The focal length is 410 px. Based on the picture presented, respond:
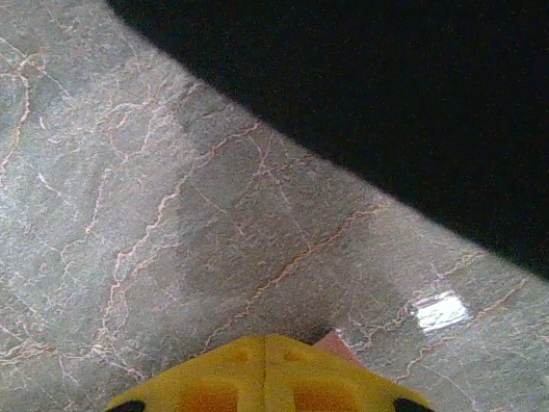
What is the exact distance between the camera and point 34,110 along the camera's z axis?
0.098 meters

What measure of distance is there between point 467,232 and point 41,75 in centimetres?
11.5

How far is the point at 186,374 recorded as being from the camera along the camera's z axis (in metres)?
0.073

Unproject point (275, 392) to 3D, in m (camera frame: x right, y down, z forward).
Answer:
(0.000, 0.030, 0.066)

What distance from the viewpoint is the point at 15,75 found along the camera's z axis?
96 mm

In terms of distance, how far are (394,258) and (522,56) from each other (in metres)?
0.057

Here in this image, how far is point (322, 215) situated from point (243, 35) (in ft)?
0.158

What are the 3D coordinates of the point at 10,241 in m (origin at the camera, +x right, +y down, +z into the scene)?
(-0.072, 0.010, 0.108)

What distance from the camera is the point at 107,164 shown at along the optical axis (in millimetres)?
102

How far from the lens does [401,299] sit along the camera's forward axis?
11.4cm

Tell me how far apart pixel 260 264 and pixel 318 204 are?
0.023 meters

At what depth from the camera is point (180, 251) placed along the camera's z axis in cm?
10.9

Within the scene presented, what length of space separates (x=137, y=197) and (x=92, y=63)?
34mm

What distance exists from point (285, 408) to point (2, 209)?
0.091 meters

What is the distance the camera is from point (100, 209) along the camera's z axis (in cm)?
10.6

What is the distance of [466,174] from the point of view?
0.339 ft

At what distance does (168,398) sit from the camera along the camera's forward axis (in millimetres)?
65

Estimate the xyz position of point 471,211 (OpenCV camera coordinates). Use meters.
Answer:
(0.051, 0.001, 0.106)
